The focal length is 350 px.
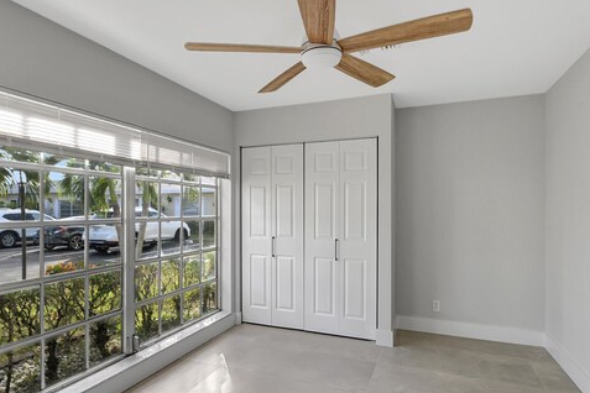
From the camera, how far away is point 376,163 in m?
3.83

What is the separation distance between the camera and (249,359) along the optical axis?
334 cm

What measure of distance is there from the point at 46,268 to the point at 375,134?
313cm

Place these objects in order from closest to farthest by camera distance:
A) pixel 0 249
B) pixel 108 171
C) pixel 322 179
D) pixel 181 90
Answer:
1. pixel 0 249
2. pixel 108 171
3. pixel 181 90
4. pixel 322 179

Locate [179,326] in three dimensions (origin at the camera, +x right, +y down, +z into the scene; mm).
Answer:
(-1178, 1325, 3582)

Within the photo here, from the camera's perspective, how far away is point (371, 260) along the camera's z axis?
3830 mm

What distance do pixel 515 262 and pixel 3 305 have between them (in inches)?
177

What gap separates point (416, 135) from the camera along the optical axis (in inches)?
166

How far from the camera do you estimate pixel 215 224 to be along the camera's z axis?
4.26 metres

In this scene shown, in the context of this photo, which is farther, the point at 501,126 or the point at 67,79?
the point at 501,126

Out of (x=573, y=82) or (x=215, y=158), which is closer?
(x=573, y=82)

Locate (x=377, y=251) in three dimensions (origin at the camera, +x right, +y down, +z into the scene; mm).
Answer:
(869, 579, 3795)

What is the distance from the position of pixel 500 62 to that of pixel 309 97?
1.74 m

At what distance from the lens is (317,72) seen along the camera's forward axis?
306 cm

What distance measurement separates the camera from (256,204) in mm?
4304

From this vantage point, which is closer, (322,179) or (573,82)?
(573,82)

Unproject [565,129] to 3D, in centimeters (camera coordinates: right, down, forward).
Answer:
(239, -60, 321)

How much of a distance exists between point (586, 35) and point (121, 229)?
3722 millimetres

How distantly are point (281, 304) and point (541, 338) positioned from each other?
108 inches

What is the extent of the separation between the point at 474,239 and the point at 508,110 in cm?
144

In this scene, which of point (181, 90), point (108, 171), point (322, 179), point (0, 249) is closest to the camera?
point (0, 249)

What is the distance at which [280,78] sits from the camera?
7.66 feet

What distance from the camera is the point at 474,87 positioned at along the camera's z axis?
11.6 ft
